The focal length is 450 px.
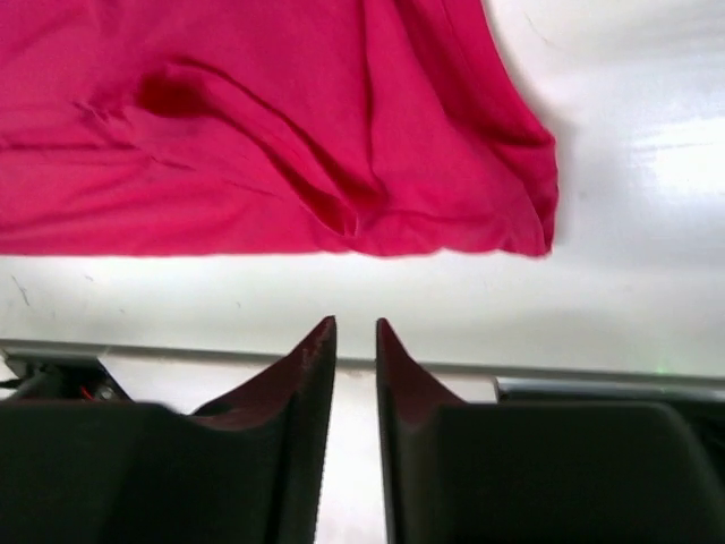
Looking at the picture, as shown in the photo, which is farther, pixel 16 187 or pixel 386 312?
pixel 16 187

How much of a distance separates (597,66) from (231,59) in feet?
0.559

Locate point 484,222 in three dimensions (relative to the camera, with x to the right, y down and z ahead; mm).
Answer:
(56, -23, 225)

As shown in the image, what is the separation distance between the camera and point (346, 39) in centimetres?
19.8

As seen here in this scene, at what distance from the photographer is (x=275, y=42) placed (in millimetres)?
210

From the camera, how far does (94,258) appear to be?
0.377m

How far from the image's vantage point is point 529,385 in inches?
11.45

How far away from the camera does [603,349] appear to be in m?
0.261

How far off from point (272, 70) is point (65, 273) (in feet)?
1.044

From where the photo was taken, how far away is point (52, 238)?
1.222 ft

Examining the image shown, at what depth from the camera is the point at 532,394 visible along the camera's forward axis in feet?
0.963

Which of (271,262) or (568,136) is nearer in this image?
(568,136)

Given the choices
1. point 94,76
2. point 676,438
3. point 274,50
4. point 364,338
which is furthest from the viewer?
point 364,338

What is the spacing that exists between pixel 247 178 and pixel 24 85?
161 millimetres

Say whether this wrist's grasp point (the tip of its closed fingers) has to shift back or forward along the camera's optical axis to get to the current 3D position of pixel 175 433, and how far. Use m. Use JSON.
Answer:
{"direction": "back", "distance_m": 0.105}

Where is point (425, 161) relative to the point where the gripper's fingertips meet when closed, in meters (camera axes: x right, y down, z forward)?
(0.032, -0.072, 0.071)

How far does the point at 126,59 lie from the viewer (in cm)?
24.1

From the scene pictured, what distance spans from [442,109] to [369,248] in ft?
0.296

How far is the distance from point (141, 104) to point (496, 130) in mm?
192

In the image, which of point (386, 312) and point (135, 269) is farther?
point (135, 269)

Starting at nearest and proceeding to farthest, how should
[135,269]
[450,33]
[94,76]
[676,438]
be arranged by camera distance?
[676,438] → [450,33] → [94,76] → [135,269]

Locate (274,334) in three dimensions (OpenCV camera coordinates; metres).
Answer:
(-0.078, 0.053, 0.356)

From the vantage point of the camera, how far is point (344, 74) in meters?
0.206

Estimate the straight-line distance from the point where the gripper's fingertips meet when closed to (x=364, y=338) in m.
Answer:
0.176

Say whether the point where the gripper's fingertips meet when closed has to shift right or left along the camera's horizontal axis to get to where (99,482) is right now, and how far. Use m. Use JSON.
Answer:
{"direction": "left", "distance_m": 0.017}

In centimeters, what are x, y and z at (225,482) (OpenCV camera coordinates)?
(-1.9, 2.8, 5.8)

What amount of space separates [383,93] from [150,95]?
133 millimetres
